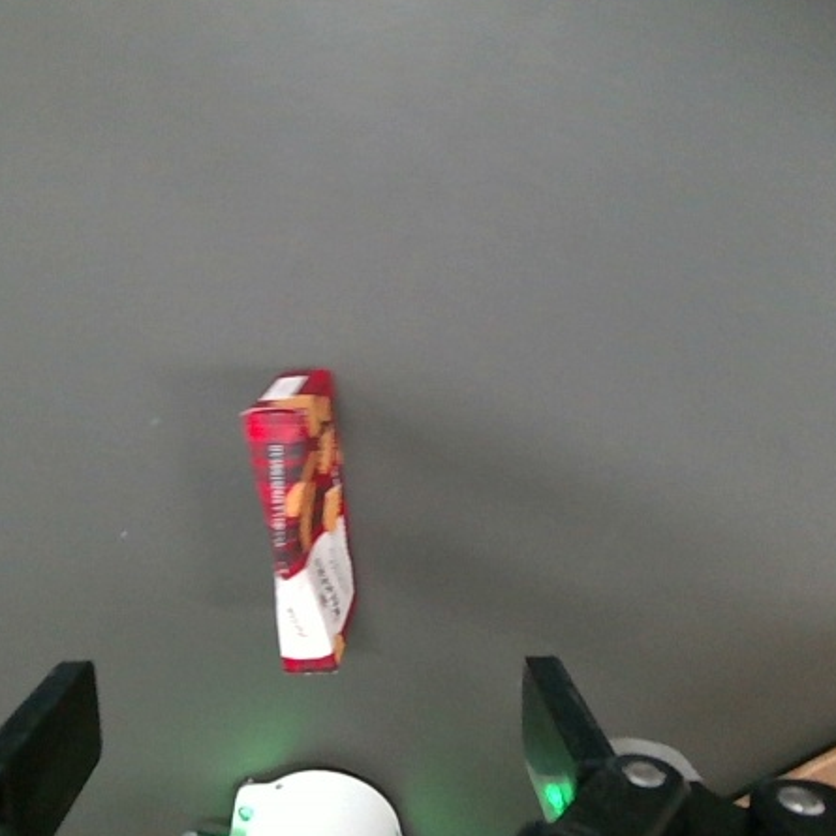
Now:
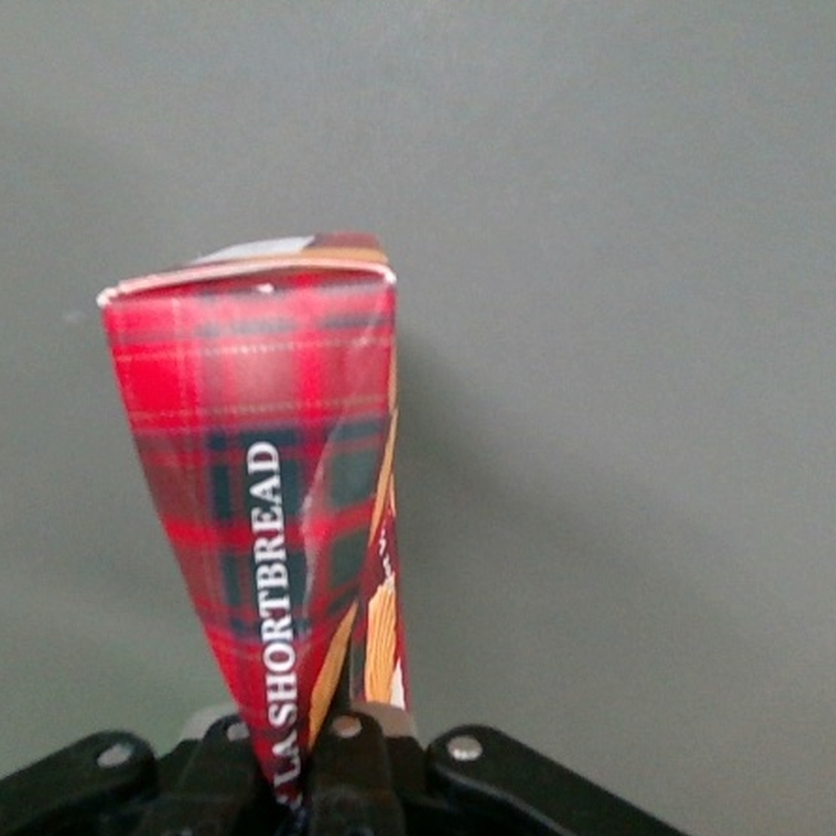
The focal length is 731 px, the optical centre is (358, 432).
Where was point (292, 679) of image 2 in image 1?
moved
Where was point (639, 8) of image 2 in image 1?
[413, 220]
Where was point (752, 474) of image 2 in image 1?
[542, 444]
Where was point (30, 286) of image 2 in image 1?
[129, 409]
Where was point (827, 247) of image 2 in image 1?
[543, 317]
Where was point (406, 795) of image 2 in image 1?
on the gripper
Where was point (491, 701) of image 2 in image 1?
[432, 606]
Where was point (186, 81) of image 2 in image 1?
[194, 293]
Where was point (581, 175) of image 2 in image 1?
[405, 304]
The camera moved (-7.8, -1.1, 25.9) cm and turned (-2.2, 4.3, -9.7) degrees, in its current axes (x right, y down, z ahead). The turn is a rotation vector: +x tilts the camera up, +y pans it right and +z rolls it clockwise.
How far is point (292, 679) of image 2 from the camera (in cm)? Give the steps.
In image 1: it moved, so can't triangulate
Depth by eye ≈ 10.5 cm
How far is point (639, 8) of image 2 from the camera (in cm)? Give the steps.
In image 1: (413, 220)
Lens distortion: small
With the camera's turn undone = (413, 220) rotated by (2.2, -4.3, 9.7) degrees = (396, 198)
Disparity in x = 396 − 639 = -243 px
Pixels from centre = 396 − 358 = 38 px
Depth = (focal length × move right − pixels from centre × move ahead) / disparity = (731 × (-7.8) − 38 × 25.9) / (-243) = (-5701.8 − 984.2) / (-243) = -6686 / (-243) = 27.5 cm
